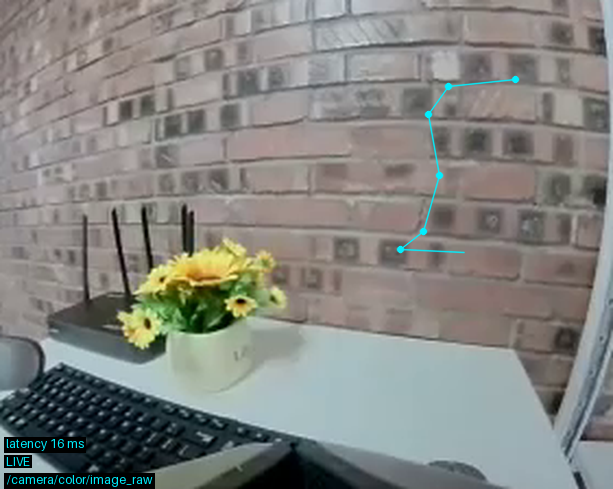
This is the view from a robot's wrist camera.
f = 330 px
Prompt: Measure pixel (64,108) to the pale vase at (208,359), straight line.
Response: The Euclidean distance from pixel (64,108) to the pale vase at (208,359) measures 85.2 cm.

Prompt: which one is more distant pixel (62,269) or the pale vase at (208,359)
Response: Of pixel (62,269) and the pale vase at (208,359), the one sitting further away is pixel (62,269).

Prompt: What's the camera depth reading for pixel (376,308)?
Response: The camera is separated from pixel (376,308) by 55.5 cm.

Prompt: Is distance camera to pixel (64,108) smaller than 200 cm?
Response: Yes.

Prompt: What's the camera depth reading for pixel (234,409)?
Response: Pixel (234,409) sits 34.5 cm from the camera.

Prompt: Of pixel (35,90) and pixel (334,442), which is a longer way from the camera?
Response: Depth comparison of pixel (35,90) and pixel (334,442): the farther is pixel (35,90).

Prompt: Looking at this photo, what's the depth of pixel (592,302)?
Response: The camera depth at pixel (592,302) is 39.7 cm.

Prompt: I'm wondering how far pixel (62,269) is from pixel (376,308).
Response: Straight-line distance, pixel (376,308) to pixel (62,269): 91.0 cm.

